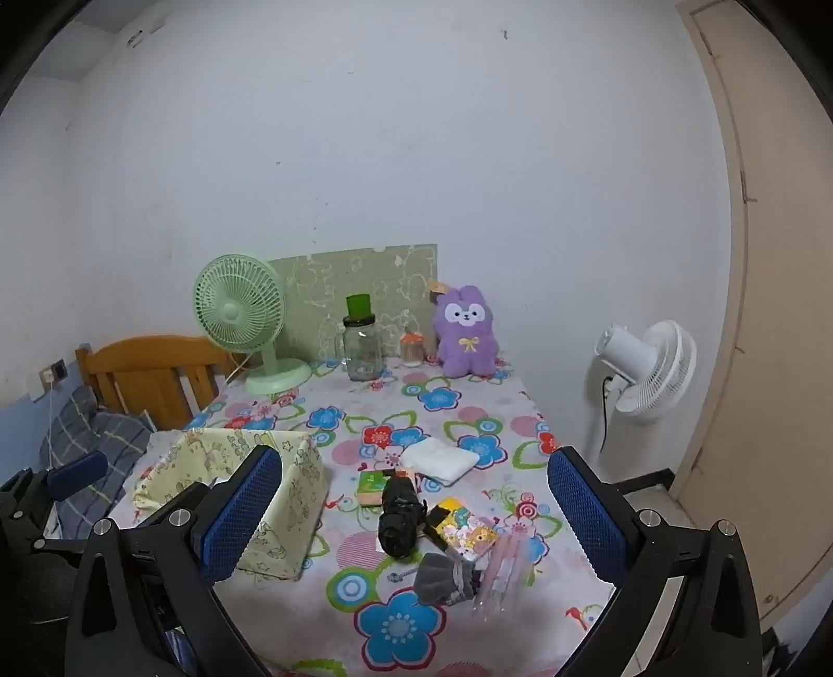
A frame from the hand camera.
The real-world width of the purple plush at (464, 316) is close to 0.124 metres.
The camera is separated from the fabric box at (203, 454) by 0.372 metres.
